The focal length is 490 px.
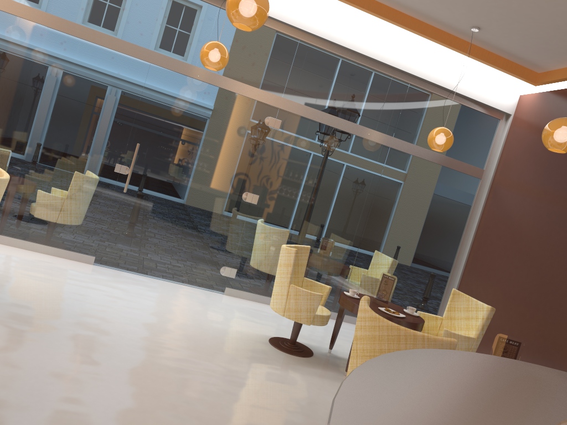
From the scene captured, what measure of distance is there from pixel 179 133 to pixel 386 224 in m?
3.06

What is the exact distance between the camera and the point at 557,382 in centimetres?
199

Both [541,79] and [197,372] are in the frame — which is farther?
[541,79]

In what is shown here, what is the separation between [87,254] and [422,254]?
450 centimetres

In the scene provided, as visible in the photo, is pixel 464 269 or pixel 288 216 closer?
pixel 288 216

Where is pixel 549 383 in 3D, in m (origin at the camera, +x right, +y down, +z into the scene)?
(1.04, 0.67, 1.92)

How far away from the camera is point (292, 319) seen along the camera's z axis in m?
4.70

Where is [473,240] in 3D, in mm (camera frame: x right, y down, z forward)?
(2764, 414, 7136)

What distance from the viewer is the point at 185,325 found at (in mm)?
4738

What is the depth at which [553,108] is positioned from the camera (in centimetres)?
637

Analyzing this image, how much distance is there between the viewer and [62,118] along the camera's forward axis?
561 cm

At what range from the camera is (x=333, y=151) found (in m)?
6.51

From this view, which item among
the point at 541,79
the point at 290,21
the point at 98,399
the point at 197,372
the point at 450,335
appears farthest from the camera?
the point at 541,79

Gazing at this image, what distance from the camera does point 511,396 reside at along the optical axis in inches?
62.4

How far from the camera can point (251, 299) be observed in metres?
6.46

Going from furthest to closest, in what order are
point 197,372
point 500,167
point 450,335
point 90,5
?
point 500,167 → point 90,5 → point 450,335 → point 197,372

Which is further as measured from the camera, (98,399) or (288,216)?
(288,216)

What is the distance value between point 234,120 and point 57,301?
2.97 meters

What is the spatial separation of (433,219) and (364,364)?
5.90 metres

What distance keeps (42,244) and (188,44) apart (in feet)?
9.55

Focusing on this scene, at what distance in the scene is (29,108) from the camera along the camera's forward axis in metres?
5.51

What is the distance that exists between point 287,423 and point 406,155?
14.5 feet

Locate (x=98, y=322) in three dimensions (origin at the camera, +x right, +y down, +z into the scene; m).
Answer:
(-1.57, 0.93, 4.15)
